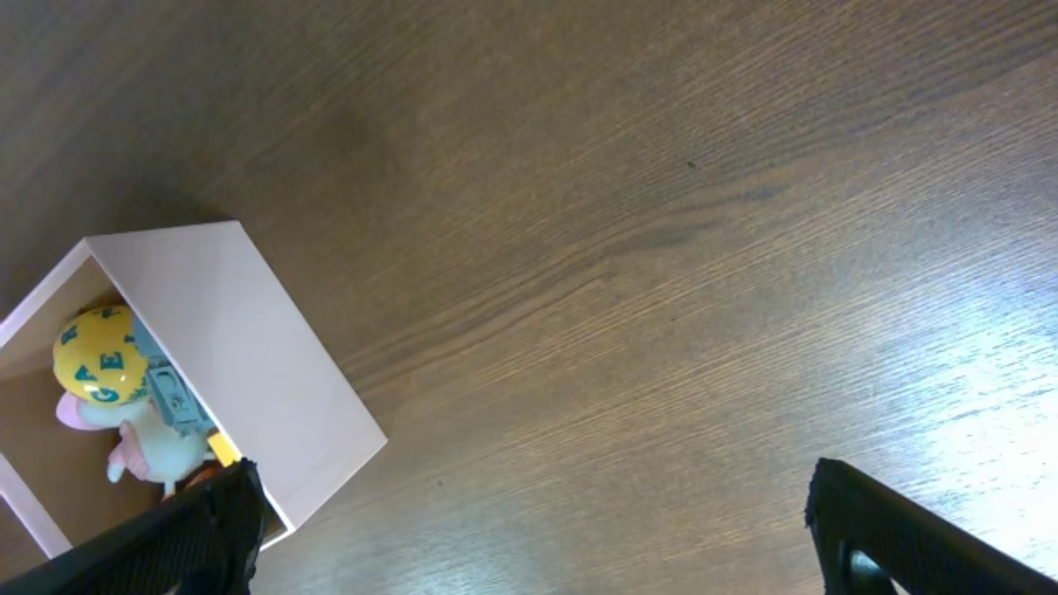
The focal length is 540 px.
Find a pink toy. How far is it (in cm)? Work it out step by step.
Location: (159, 455)
Endpoints: (63, 395), (184, 476)
Size in the image = √((184 - 63)² + (476 - 395)²) = 146 px
Physical size ≈ 9.9 cm
Depth = focal length · physical size / size in the image = 540 · 9.9 / 146 = 36.6 cm
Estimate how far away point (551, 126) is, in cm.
30.2
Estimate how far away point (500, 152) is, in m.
0.31
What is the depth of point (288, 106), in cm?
34.0
